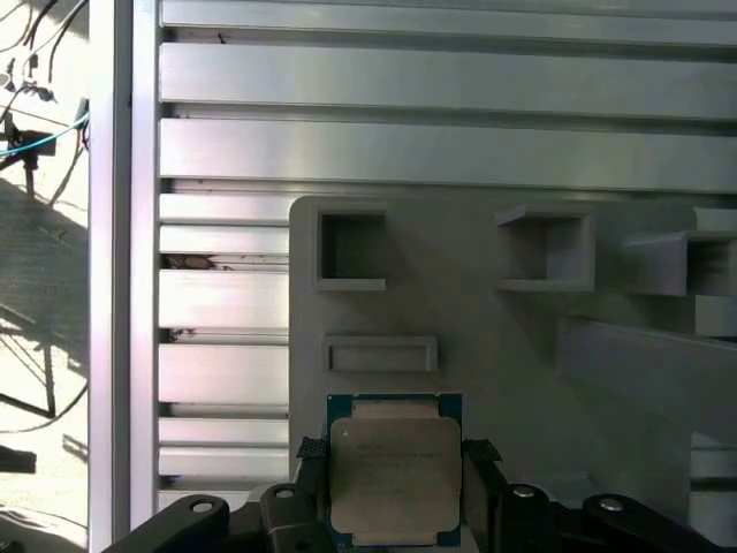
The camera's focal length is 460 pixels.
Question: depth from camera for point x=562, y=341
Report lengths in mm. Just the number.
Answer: 238

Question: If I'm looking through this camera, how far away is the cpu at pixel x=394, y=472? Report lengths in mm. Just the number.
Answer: 140

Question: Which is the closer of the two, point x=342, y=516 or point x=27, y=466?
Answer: point x=342, y=516

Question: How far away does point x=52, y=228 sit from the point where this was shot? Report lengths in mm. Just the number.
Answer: 1042

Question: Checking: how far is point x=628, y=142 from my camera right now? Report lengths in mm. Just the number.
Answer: 245

